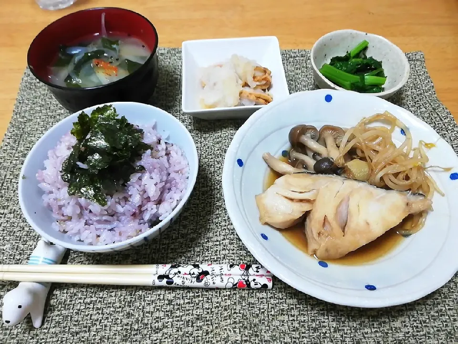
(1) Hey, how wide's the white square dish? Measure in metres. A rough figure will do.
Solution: 0.10
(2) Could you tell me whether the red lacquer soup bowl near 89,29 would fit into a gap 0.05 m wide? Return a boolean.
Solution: False
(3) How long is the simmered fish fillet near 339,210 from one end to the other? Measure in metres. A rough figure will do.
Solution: 0.12
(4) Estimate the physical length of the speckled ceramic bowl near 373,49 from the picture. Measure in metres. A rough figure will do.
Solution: 0.09
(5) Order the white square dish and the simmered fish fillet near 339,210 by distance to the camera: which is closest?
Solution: simmered fish fillet
